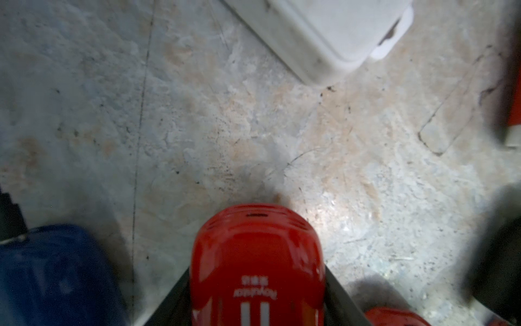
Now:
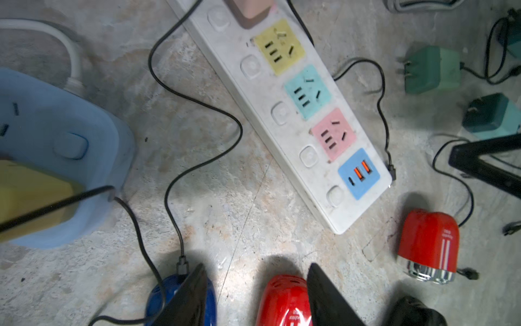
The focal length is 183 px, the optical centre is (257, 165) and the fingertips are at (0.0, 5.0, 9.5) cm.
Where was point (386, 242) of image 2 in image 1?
[477, 108]
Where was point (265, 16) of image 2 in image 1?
out of view
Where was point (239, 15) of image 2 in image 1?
out of view
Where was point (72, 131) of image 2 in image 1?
out of view
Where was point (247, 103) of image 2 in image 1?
out of view
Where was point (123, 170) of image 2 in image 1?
out of view
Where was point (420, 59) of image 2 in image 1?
out of view
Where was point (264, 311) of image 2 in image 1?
[194, 275]
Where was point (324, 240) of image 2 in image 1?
[327, 124]
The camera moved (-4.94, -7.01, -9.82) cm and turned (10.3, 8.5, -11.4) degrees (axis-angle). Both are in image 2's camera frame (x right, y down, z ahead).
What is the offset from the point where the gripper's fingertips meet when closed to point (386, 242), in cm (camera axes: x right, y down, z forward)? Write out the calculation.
In image 1: (477, 108)
Lens distortion: small, but non-square pixels can throw off triangulation
Depth ≈ 20.9 cm
Right of the camera ≈ 14.9 cm
Down from the camera ≈ 8.2 cm
From the fingertips = (right, down, depth) − fingertips = (14.9, 8.2, 20.9) − (0.0, 5.0, 9.5) = (14.9, 3.2, 11.4) cm
Between the fingers? no
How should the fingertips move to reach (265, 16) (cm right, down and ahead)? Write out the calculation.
In image 1: out of view, so can't triangulate
Depth ≈ 14.6 cm
Right of the camera ≈ 0.7 cm
Down from the camera ≈ -11.2 cm
From the fingertips = (right, down, depth) − fingertips = (0.7, -11.2, 14.6) − (0.0, 5.0, 9.5) = (0.7, -16.2, 5.1) cm
Between the fingers? no
